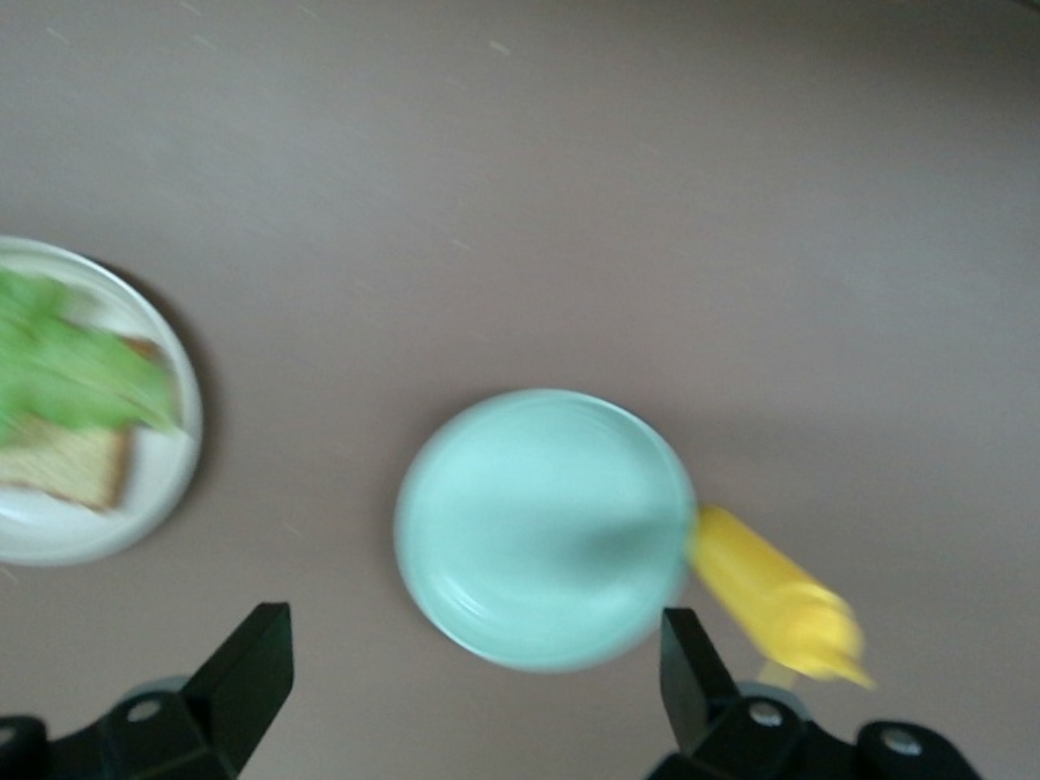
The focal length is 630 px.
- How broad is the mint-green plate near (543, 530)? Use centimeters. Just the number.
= 20.4
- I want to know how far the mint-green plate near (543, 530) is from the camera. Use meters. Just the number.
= 0.451
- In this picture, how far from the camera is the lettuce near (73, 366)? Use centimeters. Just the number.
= 37.7
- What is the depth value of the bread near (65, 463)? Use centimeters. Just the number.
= 39.7
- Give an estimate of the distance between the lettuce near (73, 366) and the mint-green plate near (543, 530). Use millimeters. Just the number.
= 317
